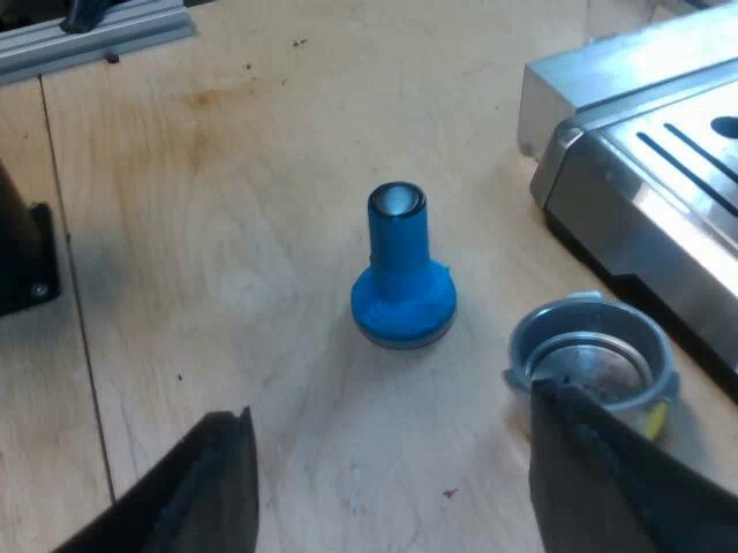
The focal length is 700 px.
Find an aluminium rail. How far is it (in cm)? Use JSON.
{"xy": [93, 35], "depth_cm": 52.4}
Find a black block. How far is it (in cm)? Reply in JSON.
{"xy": [23, 254], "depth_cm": 36.1}
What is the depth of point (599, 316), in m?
0.29
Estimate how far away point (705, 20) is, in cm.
41.2
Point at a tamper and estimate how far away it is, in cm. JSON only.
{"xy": [400, 271], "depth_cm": 30.6}
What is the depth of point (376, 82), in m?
0.49
